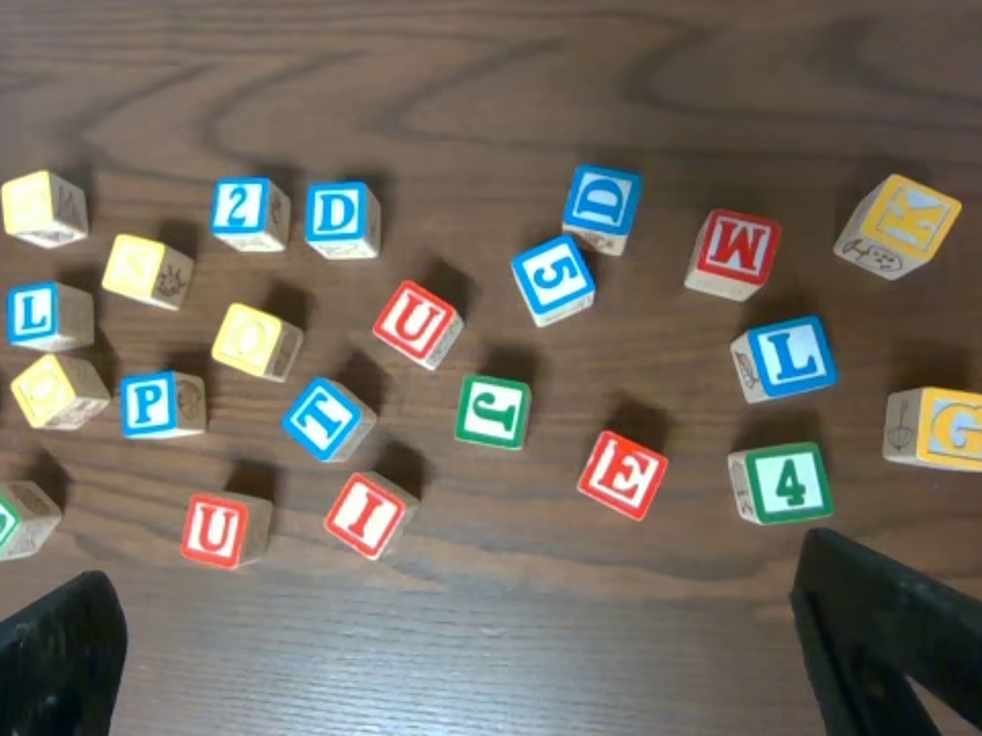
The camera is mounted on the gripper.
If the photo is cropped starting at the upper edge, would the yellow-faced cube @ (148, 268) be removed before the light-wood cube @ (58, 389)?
yes
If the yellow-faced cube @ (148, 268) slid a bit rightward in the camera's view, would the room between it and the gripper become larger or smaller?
smaller
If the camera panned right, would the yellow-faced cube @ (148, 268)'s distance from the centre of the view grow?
yes
